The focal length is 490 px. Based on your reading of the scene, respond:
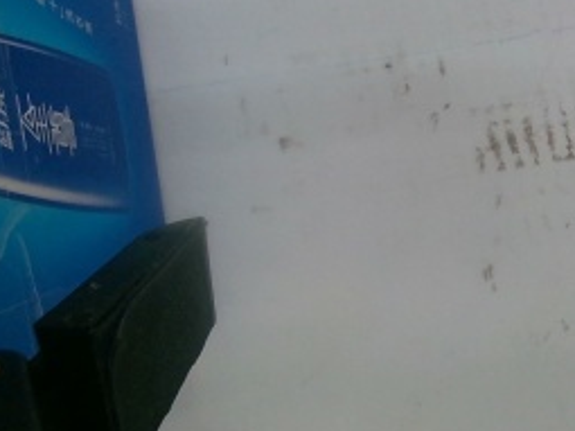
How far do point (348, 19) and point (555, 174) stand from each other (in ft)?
0.509

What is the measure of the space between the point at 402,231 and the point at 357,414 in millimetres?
114

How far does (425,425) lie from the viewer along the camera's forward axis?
0.957ft

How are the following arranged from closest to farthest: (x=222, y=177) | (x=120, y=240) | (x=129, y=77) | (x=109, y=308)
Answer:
(x=109, y=308), (x=120, y=240), (x=129, y=77), (x=222, y=177)

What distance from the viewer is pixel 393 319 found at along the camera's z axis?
29.0 centimetres

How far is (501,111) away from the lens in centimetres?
27.7

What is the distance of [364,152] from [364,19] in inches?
3.07

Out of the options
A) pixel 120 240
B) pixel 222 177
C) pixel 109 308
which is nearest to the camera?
pixel 109 308

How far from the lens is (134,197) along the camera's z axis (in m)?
0.258

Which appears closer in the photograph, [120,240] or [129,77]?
[120,240]

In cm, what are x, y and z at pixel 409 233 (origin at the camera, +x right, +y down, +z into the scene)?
(7.3, 1.1, 28.6)

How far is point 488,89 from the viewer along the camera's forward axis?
277 mm

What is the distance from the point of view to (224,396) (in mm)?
302

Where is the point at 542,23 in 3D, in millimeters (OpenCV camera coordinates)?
(152, -115, 272)

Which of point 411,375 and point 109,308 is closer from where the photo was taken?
point 109,308

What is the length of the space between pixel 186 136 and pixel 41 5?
0.356ft

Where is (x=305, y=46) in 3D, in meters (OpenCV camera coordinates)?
(0.011, -0.099, 0.286)

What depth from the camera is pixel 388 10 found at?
0.280 meters

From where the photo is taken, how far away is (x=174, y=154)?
0.296m

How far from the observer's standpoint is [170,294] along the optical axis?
84mm

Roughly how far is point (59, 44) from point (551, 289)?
0.284m

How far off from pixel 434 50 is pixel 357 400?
215 mm
